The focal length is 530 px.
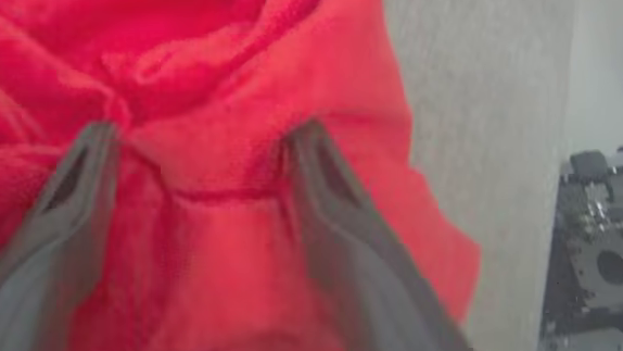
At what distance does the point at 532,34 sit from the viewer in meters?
0.199

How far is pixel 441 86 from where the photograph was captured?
0.575ft

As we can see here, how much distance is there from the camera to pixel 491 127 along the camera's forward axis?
18.1 centimetres

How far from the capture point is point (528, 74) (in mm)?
194

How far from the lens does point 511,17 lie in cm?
19.6
